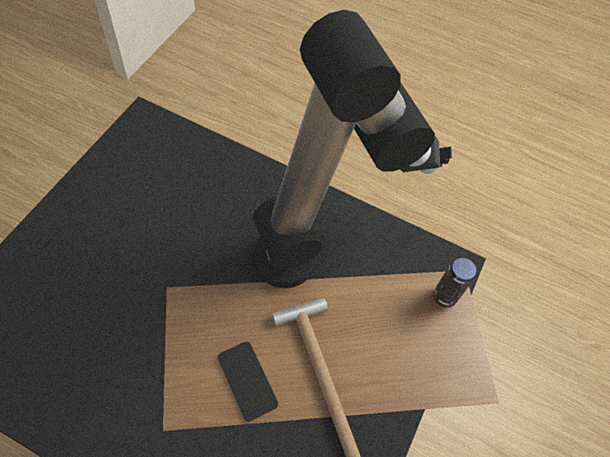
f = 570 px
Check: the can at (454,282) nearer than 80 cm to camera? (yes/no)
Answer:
No.
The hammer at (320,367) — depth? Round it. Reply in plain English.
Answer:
The z-distance from the camera to the hammer at (320,367) is 108 cm.
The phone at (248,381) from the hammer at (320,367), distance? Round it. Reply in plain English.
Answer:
The distance separating the phone at (248,381) and the hammer at (320,367) is roughly 14 cm.
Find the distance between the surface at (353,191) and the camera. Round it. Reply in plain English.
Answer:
From the lens, the surface at (353,191) is about 227 cm away.
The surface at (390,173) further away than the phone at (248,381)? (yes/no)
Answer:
Yes.
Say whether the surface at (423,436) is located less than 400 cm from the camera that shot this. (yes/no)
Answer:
Yes.
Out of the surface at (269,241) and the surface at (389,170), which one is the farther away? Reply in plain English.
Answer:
Of the surface at (269,241) and the surface at (389,170), the more remote from the camera is the surface at (269,241).
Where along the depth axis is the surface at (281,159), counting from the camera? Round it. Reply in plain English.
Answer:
The depth of the surface at (281,159) is 232 cm.
